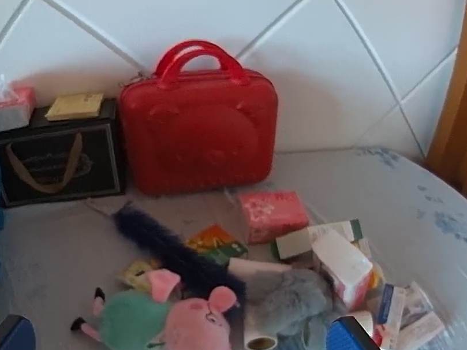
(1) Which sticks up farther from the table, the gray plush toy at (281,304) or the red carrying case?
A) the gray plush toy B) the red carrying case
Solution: B
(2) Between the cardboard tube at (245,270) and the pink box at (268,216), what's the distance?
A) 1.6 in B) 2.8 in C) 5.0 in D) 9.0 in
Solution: C
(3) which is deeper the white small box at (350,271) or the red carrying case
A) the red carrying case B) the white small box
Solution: A
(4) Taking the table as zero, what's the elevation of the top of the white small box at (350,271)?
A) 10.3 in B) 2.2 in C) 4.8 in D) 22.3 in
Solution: C
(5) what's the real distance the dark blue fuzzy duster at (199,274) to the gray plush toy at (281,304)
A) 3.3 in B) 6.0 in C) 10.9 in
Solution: B
